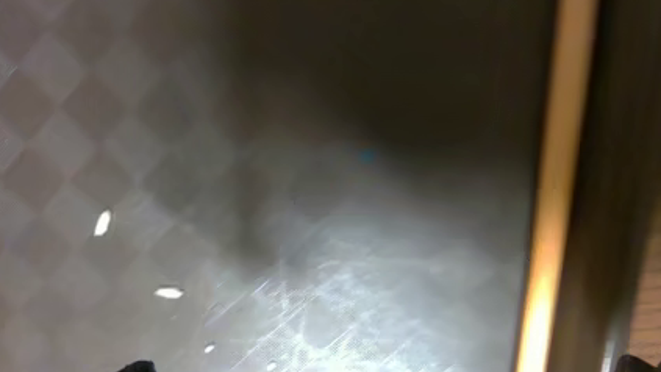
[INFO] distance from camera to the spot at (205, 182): 12.6 centimetres
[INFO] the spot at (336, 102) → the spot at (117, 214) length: 6.2 centimetres
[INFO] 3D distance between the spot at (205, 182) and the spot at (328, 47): 4.4 centimetres
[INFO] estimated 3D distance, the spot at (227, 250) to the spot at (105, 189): 3.3 centimetres
